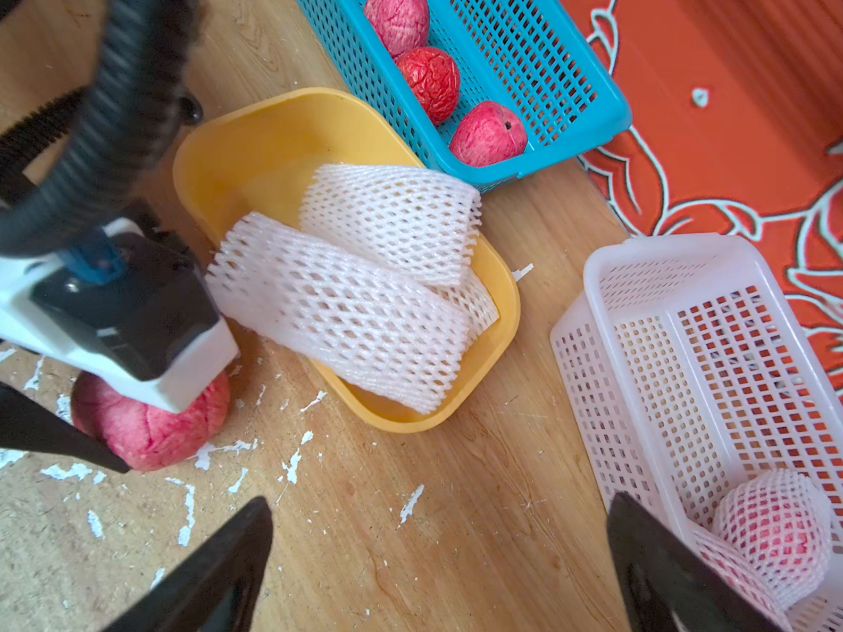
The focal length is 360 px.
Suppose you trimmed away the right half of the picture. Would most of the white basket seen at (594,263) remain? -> no
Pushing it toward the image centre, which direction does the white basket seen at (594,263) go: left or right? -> left
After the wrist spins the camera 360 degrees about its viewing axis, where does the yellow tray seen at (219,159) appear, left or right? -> left
